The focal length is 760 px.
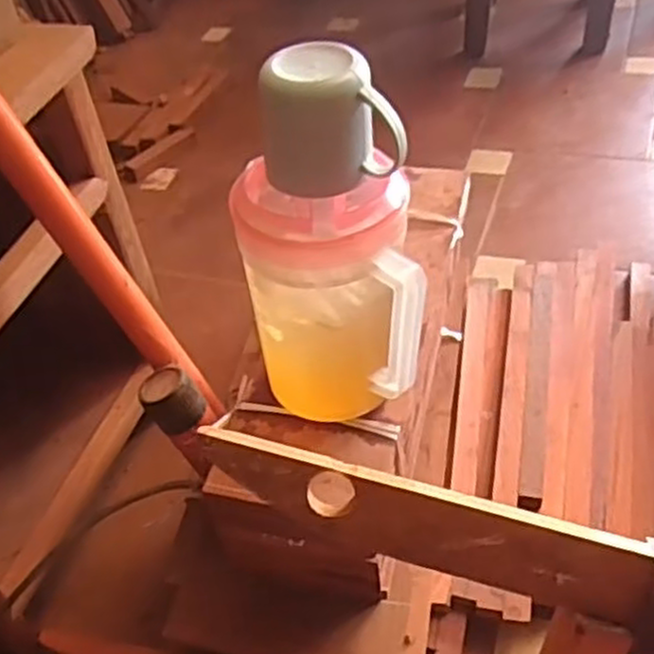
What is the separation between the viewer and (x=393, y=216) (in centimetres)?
59.4

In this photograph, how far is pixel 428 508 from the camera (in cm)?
27.4

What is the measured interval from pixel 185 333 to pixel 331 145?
63.8cm

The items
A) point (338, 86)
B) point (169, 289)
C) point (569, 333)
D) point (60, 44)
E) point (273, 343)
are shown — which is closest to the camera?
point (338, 86)

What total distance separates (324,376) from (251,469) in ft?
1.281

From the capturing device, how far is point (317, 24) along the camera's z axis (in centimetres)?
201.4

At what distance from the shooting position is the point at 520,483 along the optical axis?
85.0cm

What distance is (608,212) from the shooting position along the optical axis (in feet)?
4.327

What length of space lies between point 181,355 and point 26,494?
287 millimetres

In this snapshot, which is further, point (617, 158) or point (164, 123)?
point (164, 123)

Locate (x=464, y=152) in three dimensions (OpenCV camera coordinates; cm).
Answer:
(25.0, -31.2, 148.1)

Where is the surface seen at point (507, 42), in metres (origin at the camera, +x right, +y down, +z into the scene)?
(0.413, -0.645, 1.903)

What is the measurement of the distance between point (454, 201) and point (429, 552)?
2.331 feet

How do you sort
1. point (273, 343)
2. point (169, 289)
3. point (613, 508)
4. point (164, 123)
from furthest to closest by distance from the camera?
point (164, 123), point (169, 289), point (613, 508), point (273, 343)

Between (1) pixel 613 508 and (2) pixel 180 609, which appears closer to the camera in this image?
(2) pixel 180 609

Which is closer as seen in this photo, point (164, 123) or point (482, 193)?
point (482, 193)

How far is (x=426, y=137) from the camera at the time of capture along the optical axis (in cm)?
152.1

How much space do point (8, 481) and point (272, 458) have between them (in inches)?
27.81

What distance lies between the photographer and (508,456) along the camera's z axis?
34.52 inches

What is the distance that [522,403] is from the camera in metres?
0.937

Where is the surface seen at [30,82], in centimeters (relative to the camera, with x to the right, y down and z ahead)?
(-26.2, -21.1, 69.3)

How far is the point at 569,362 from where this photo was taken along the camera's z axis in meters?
1.002

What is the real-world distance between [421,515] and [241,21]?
6.636 ft
